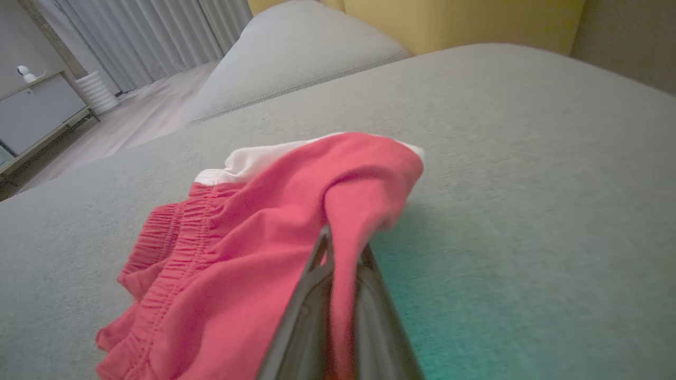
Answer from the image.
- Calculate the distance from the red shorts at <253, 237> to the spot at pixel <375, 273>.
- ~6.9 cm
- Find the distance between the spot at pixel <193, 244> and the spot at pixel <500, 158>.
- ~20.2 cm
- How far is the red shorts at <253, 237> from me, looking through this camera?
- ~12.2 cm
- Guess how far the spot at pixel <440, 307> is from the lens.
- ~12.5 cm
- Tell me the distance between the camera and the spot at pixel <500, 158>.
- ~18.2 cm
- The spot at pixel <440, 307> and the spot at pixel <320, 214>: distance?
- ~7.5 cm
